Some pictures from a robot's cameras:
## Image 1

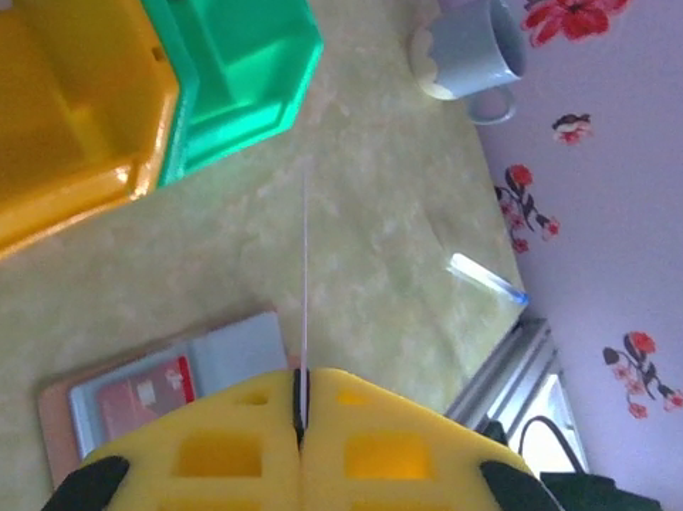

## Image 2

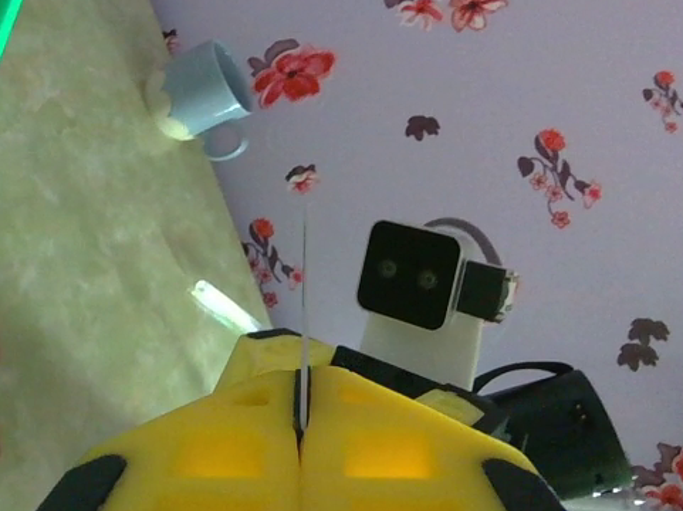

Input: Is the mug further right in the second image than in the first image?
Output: no
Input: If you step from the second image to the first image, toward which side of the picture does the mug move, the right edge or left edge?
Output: right edge
